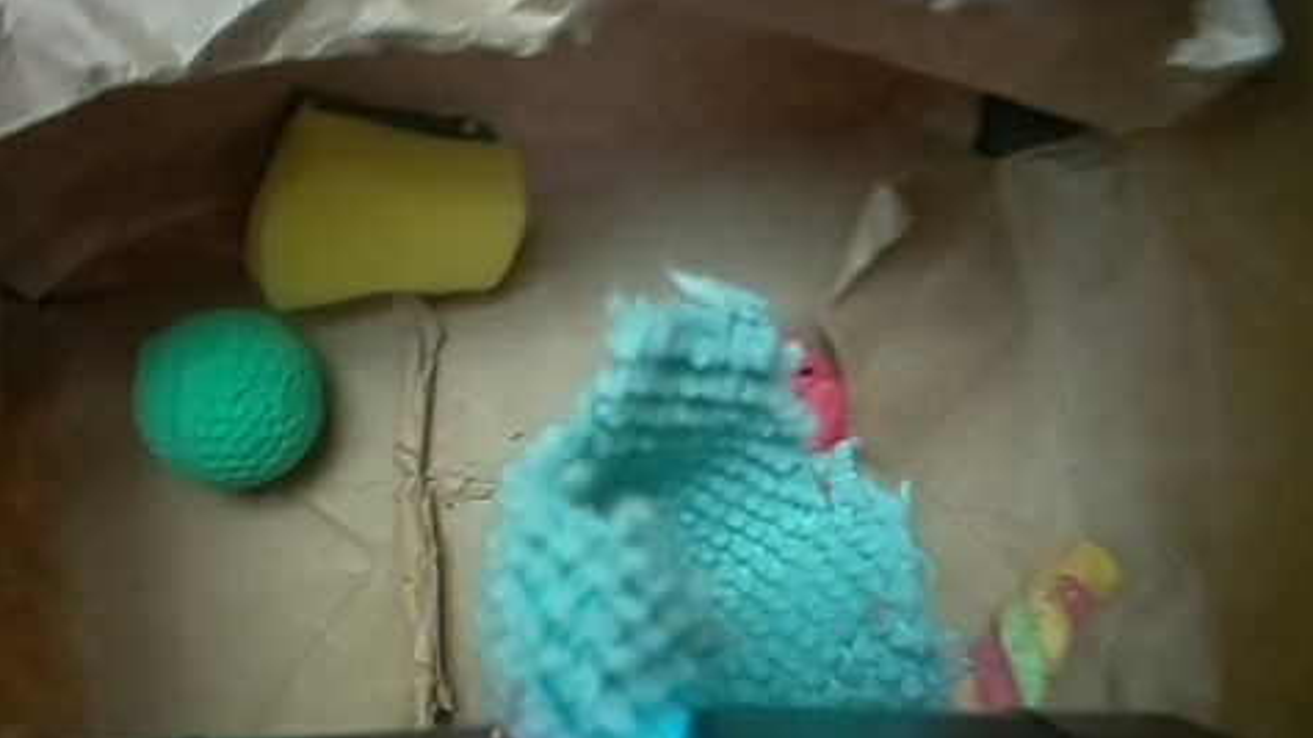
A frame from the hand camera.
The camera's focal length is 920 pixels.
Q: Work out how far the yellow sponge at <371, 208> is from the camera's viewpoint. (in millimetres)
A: 200mm
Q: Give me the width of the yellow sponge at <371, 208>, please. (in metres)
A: 0.037m
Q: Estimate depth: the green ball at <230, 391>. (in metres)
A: 0.202m
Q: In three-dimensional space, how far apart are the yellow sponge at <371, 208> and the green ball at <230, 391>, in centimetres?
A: 5.1cm
